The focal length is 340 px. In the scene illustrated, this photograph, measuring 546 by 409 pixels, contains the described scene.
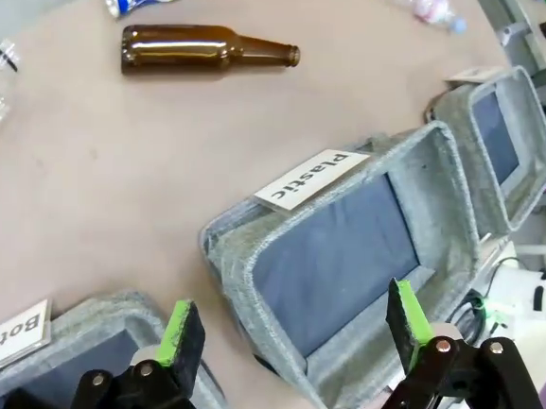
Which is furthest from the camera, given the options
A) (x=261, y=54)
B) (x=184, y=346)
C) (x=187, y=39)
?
(x=261, y=54)

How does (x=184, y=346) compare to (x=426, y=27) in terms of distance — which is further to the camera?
(x=426, y=27)

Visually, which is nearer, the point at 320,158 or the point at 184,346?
the point at 184,346

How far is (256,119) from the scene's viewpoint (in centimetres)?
37.8

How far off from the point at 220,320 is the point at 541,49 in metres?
1.67

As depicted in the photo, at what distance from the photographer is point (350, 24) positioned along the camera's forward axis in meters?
0.44

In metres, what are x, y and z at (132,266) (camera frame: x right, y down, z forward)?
(-0.141, 0.062, 0.319)

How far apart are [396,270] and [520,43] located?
5.958 ft

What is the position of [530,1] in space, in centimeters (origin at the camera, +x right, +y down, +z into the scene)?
(125.5, -100.4, 110.7)

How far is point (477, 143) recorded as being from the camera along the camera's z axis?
1.327 feet

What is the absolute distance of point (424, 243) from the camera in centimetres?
43.6

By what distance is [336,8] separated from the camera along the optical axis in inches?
16.99

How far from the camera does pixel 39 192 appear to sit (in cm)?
28.8

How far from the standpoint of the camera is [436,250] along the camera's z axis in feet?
1.42

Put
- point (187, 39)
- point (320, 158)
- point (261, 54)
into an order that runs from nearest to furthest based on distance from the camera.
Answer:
point (187, 39), point (261, 54), point (320, 158)

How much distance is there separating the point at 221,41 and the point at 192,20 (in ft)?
0.25

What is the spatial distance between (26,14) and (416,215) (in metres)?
0.56

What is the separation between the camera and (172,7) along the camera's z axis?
0.35m

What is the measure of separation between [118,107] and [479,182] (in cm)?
47.4

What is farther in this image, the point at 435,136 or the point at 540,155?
the point at 540,155

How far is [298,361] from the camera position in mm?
360

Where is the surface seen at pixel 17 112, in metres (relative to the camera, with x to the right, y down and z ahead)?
(-0.268, -0.097, 0.280)

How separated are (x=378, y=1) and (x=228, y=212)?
413mm
